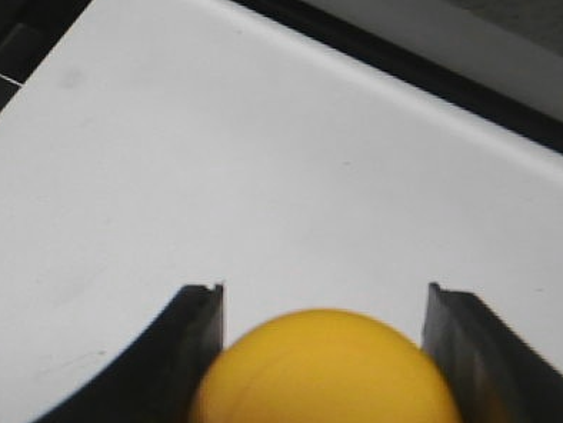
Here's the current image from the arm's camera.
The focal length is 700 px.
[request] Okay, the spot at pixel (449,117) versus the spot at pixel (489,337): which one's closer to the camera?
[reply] the spot at pixel (489,337)
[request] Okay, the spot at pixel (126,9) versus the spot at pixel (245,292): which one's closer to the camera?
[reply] the spot at pixel (245,292)
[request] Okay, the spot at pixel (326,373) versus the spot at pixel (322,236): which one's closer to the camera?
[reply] the spot at pixel (326,373)
